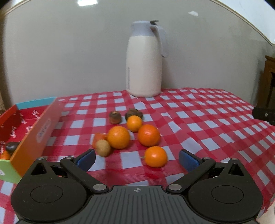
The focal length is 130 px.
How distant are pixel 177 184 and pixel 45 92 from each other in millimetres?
620

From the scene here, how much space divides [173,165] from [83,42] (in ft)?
1.706

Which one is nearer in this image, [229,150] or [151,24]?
[229,150]

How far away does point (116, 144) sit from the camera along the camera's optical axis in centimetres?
20.0

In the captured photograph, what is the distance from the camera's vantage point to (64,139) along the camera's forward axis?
23.3 centimetres

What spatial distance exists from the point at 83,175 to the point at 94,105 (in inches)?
13.23

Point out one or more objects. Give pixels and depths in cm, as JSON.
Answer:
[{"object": "table", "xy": [206, 124], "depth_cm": 28.8}, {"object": "box", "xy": [31, 138], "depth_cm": 15.6}, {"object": "small orange", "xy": [155, 159], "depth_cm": 17.1}]

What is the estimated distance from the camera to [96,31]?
15.91 inches

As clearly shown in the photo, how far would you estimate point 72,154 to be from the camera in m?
0.199

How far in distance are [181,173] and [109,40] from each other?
50.4 cm

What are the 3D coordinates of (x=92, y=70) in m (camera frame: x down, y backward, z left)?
(-0.199, -0.480, 0.187)

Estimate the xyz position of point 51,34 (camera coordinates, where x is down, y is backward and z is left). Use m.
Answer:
(-0.350, -0.360, 0.358)

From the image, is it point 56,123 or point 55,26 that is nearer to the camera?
point 56,123

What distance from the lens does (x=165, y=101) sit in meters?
0.405

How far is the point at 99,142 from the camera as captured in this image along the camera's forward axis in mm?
195

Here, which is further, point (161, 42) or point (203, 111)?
point (203, 111)

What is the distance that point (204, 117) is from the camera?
12.55 inches

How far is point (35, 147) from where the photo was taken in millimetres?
167
